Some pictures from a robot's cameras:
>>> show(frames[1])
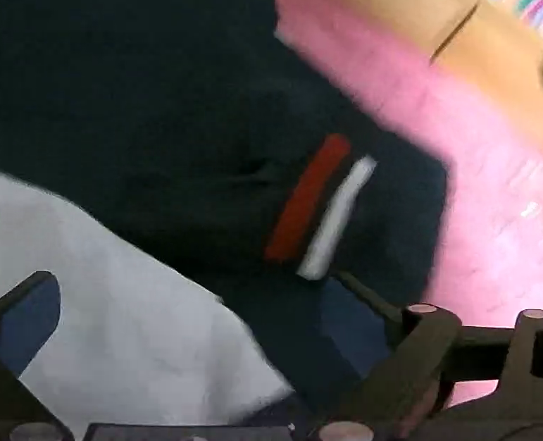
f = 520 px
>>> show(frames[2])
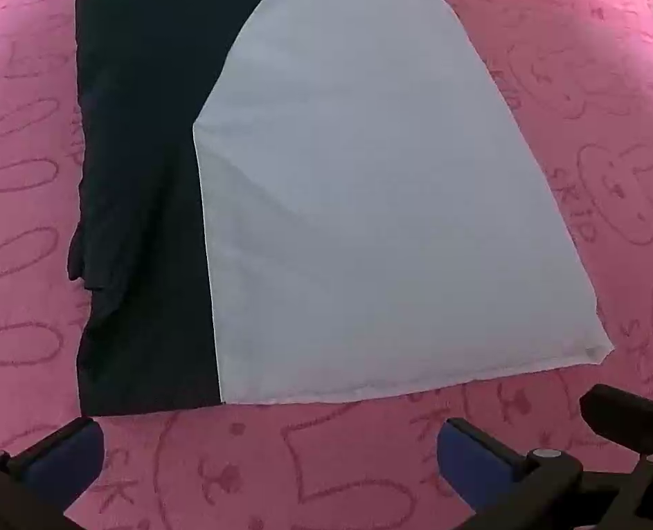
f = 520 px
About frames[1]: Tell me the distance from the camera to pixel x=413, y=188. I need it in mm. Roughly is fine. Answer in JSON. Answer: {"estimate_mm": 340}
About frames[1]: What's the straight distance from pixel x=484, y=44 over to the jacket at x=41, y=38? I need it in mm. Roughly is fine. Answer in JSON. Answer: {"estimate_mm": 354}
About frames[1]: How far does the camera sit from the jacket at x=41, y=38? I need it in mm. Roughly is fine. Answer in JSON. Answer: {"estimate_mm": 252}
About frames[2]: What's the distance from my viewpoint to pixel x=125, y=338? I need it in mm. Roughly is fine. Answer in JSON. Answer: {"estimate_mm": 188}
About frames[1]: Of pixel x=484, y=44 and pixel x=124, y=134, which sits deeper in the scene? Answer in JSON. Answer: {"estimate": "pixel x=484, y=44"}
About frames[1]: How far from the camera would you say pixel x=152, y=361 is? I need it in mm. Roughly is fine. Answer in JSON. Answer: {"estimate_mm": 210}
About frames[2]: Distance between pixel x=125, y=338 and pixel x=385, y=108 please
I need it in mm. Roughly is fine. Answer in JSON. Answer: {"estimate_mm": 164}
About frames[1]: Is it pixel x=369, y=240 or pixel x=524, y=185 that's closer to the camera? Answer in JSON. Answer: {"estimate": "pixel x=369, y=240"}
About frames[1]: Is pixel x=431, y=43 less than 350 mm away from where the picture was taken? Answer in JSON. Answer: {"estimate": false}
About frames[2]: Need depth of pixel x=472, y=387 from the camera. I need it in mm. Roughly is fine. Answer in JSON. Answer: {"estimate_mm": 204}
